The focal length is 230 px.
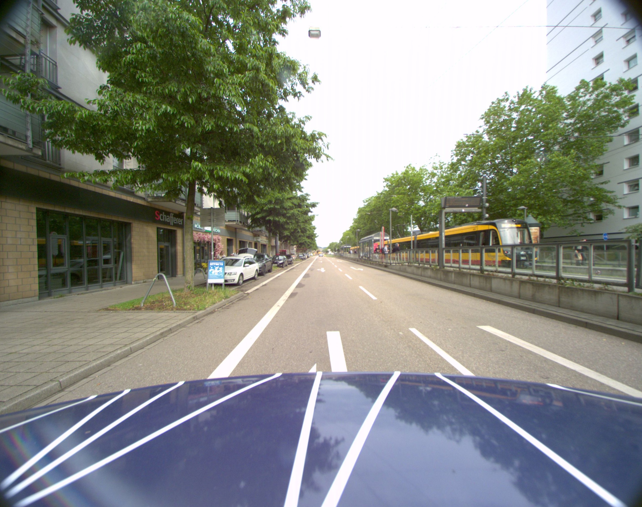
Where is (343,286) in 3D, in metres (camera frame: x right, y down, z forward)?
(1.11, 1.63, 11.43)

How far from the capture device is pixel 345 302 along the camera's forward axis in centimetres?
787

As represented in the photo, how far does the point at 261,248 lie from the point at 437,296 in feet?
96.6

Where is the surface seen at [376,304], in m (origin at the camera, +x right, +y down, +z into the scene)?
(1.74, 1.61, 7.25)

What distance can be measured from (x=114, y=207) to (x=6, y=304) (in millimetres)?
4824

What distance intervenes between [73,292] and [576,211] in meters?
42.2

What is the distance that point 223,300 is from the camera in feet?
25.9

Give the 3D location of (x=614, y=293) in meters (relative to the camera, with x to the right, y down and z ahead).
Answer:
(5.33, 0.73, 4.20)

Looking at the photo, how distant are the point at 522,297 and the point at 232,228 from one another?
22.9 m

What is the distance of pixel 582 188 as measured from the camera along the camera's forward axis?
24.9m

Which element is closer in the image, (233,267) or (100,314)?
(100,314)

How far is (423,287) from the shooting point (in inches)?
398

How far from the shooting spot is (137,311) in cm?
643

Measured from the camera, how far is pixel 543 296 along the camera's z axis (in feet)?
17.8

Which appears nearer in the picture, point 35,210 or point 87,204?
point 35,210

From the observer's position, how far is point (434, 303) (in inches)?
280

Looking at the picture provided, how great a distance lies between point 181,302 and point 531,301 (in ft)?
32.4

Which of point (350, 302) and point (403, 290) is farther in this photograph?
point (403, 290)

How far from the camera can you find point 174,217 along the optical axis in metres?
14.0

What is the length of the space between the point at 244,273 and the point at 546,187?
3100 cm

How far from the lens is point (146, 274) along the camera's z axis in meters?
11.7

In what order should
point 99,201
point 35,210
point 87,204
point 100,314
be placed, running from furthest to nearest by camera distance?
point 99,201, point 87,204, point 35,210, point 100,314

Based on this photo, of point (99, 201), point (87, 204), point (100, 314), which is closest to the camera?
point (100, 314)
